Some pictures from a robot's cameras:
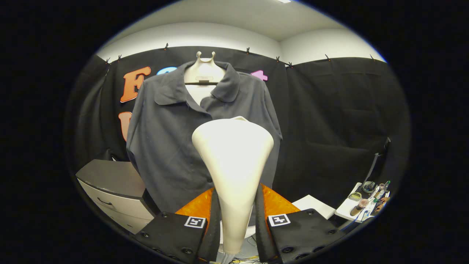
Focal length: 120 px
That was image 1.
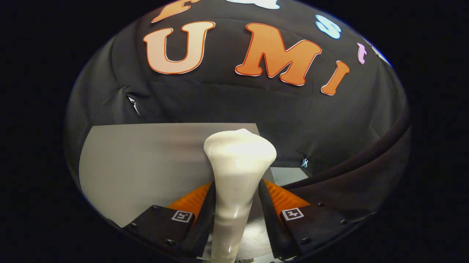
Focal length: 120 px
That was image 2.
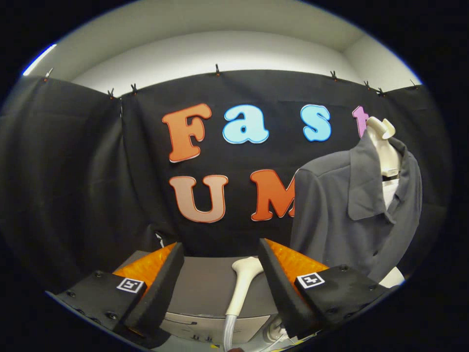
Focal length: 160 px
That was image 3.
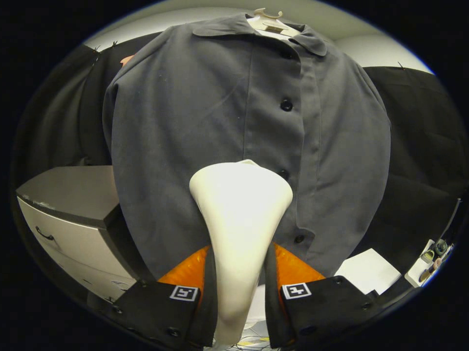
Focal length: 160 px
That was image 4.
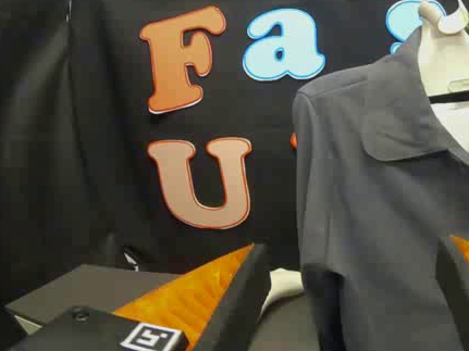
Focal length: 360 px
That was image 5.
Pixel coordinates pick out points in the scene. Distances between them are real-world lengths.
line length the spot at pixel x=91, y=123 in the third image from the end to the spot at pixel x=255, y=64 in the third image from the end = 1140 millimeters
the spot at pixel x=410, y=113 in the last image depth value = 367 millimeters
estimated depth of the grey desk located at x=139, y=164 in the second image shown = 156 millimeters
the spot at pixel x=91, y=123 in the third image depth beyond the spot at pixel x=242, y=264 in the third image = 172 millimeters
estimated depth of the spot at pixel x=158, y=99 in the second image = 584 millimeters
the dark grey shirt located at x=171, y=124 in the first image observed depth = 268 millimeters
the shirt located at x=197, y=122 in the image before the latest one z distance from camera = 161 millimeters
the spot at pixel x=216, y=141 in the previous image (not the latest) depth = 167 millimeters
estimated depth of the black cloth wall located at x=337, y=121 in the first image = 809 millimeters
